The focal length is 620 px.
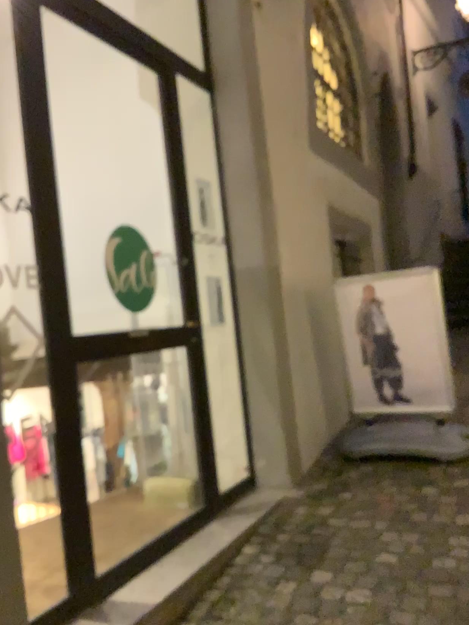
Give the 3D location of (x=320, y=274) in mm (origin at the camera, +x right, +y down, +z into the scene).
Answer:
(650, -291, 4656)

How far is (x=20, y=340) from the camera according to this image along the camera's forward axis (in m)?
2.13

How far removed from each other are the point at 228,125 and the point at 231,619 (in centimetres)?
263

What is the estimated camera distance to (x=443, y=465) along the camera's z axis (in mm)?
3541

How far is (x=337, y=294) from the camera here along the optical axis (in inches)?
158

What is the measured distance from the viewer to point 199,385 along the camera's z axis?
320 centimetres

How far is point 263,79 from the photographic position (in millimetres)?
3988

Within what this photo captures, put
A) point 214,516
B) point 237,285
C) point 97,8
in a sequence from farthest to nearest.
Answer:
point 237,285, point 214,516, point 97,8

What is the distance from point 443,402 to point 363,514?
1.10m

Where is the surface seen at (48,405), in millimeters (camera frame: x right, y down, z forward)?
(-663, 333, 2200)

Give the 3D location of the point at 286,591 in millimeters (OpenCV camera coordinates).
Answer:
(202, 1096, 2427)

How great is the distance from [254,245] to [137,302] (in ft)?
3.66

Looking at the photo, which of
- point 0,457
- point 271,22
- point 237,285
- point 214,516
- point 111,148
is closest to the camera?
point 0,457

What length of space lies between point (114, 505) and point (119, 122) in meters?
2.76

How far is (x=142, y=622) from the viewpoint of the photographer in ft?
7.10

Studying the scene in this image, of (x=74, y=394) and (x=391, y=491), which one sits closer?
(x=74, y=394)

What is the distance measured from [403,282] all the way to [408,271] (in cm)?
9

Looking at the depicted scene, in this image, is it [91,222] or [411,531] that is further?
[91,222]

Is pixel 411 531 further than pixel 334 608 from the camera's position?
Yes

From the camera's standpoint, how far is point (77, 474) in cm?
229

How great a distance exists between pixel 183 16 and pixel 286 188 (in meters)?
1.30

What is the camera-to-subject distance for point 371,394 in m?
4.05

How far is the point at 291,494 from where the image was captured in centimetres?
342
